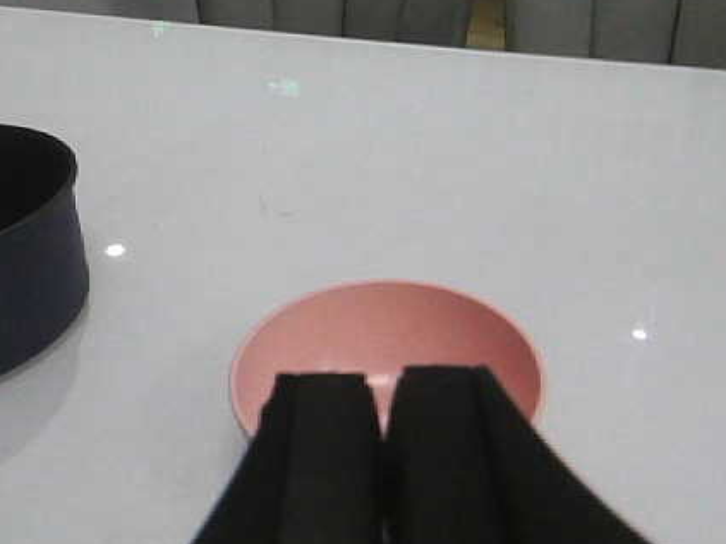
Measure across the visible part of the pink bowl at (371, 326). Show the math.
Physical size ~ 13.9 cm
Edges: (234, 361), (532, 345)
Size in pixels = sqrt((532 - 234)**2 + (361 - 345)**2) = 298 px
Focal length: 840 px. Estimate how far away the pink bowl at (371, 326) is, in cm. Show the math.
Distance from the camera = focal length * physical size / size in pixels = 840 * 13.9 / 298 = 39.2 cm
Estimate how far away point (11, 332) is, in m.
0.442
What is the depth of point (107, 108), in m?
0.781
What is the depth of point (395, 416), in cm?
10.9
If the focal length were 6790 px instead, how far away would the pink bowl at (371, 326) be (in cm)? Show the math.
Distance from the camera = focal length * physical size / size in pixels = 6790 * 13.9 / 298 = 316.7 cm
